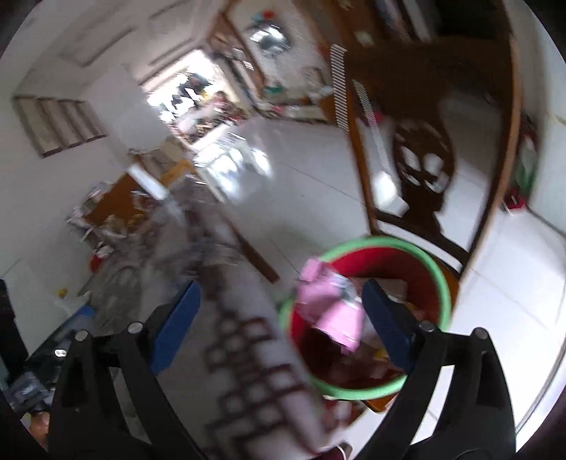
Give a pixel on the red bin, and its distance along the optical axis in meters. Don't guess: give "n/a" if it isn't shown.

(x=371, y=262), 0.3 m

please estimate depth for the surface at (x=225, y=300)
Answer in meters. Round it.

0.3 m

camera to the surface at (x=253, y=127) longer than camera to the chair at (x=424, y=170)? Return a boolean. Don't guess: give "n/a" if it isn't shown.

True

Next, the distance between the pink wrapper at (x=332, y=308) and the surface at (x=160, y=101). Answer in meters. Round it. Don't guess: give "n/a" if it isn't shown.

5.2 m

